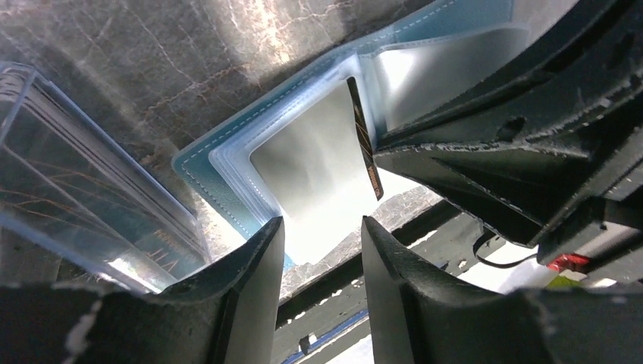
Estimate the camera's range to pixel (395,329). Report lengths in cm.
7.6
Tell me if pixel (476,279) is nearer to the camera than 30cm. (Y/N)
N.
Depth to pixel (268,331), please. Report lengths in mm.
105
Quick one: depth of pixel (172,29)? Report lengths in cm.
10.3
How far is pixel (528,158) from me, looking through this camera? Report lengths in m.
0.113
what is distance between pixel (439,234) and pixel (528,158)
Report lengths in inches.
6.7
